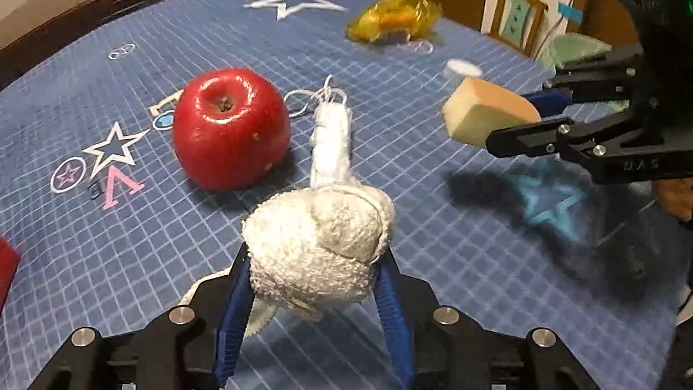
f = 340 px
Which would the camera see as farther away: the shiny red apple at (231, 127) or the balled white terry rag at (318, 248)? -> shiny red apple
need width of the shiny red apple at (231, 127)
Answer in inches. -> 2.9
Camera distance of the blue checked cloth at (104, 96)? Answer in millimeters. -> 322
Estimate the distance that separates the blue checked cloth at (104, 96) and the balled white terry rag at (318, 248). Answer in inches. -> 13.6
